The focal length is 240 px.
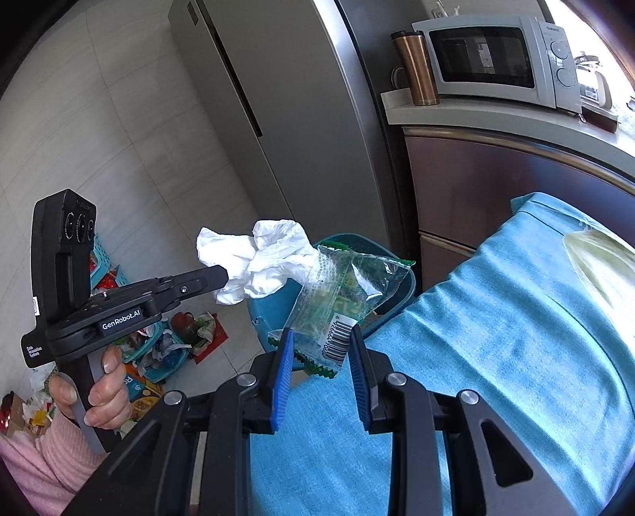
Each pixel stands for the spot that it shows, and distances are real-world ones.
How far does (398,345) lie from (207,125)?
4.382 feet

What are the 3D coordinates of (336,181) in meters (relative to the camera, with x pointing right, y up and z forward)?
(0.051, 0.273, 0.672)

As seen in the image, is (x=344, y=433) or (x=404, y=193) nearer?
(x=344, y=433)

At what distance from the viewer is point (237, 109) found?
75.7 centimetres

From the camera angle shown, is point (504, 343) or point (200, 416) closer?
point (200, 416)

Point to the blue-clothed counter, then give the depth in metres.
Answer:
(495, 317), 0.145 metres

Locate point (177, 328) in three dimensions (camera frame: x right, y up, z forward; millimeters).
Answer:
(-817, -303, 1213)

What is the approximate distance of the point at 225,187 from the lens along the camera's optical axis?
120.1cm

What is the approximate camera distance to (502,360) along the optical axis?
0.122 metres

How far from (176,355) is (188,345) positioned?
4.93 inches

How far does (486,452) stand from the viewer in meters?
0.041

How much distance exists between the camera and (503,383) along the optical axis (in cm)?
11.1

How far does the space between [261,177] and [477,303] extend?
1052mm

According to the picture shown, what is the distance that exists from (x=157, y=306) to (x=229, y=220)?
1.277 m

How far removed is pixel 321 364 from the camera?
0.118 metres

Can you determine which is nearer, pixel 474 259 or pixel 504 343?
pixel 504 343

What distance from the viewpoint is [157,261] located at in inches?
43.71

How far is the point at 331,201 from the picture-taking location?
30.18 inches
